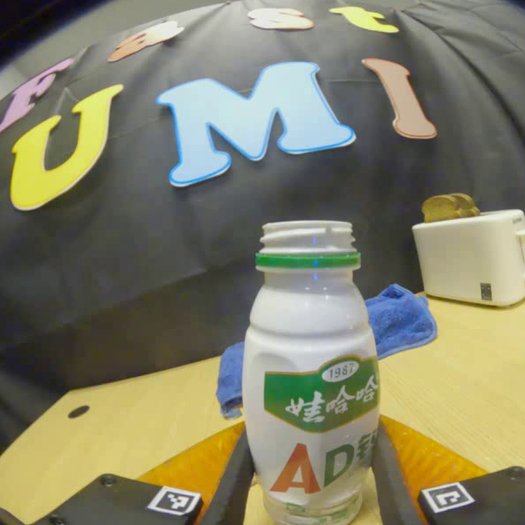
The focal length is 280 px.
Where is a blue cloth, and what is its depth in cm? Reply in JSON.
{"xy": [400, 318], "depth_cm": 41.0}
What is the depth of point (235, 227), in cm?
47.4
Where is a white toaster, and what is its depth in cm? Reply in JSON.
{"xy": [475, 250], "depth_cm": 39.1}
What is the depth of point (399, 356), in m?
0.36
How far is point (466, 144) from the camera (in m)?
0.56
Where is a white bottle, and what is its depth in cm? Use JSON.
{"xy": [309, 367], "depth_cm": 8.5}
